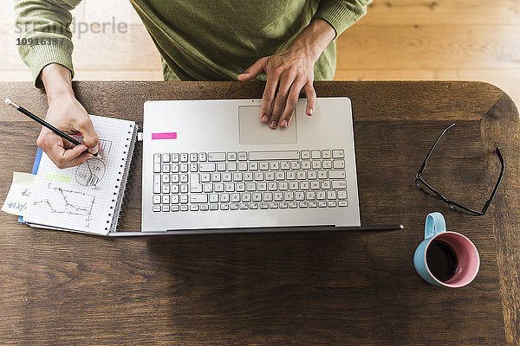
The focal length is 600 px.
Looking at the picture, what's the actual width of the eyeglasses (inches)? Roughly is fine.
5
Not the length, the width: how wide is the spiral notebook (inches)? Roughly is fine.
7
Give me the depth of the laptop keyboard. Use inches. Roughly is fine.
40
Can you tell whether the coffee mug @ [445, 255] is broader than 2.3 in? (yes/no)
yes
